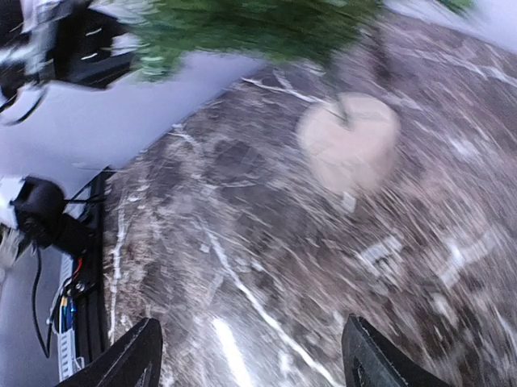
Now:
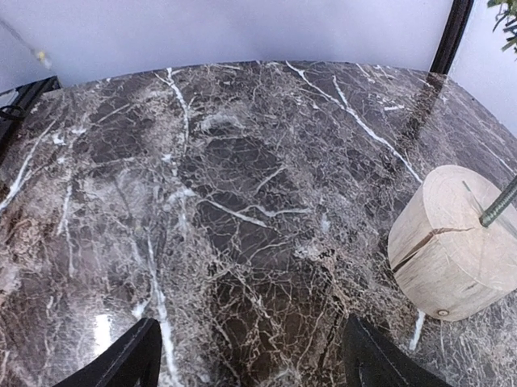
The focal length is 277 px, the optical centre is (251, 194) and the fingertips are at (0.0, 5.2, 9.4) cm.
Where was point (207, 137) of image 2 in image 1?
[214, 155]
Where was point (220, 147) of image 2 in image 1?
[222, 157]
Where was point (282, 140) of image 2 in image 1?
[253, 135]
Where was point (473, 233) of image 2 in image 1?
[340, 140]
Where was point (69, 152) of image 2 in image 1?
[144, 201]
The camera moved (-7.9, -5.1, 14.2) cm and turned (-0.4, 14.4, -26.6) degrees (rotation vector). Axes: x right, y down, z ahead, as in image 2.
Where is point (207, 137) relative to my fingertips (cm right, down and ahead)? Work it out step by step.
Match in image 1: (214, 155)
Lens distortion: small
Without the rotation = (214, 155) rotated by (0.4, -14.4, 26.6) degrees = (166, 121)
Disparity in x = 166 - 207 = -41 px
Pixels from centre = 166 - 251 = -85 px
Depth = (focal length × move right - pixels from centre × move ahead) / disparity = (277 × (-7.9) - (-85) × 14.2) / (-41) = (-2188.3 - (-1207)) / (-41) = -981.3 / (-41) = 23.9 cm
Right of the camera = (x - centre x) × depth / focal length = (207 - 251) × 23.9 / 277 = -3.8 cm
Down from the camera = (y - centre y) × depth / focal length = (137 - 194) × 23.9 / 277 = -4.9 cm
Offset = (right, down, depth) - fingertips = (-3.8, -4.9, 23.9) - (0.0, 5.2, 9.4) = (-3.8, -10.1, 14.5) cm
Would the fingertips close on that exact spot? no
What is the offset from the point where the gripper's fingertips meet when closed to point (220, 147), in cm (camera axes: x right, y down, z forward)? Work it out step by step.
Match in image 1: (222, 157)
Lens distortion: small
Without the rotation = (222, 157) rotated by (0.4, -14.4, 26.6) degrees = (173, 127)
Disparity in x = 173 - 220 = -47 px
Pixels from centre = 173 - 251 = -78 px
Depth = (focal length × move right - pixels from centre × move ahead) / disparity = (277 × (-7.9) - (-78) × 14.2) / (-47) = (-2188.3 - (-1107.6)) / (-47) = -1080.7 / (-47) = 23.0 cm
Right of the camera = (x - centre x) × depth / focal length = (220 - 251) × 23.0 / 277 = -2.6 cm
Down from the camera = (y - centre y) × depth / focal length = (147 - 194) × 23.0 / 277 = -3.9 cm
Offset = (right, down, depth) - fingertips = (-2.6, -3.9, 23.0) - (0.0, 5.2, 9.4) = (-2.6, -9.1, 13.6) cm
Would the fingertips close on that exact spot? no
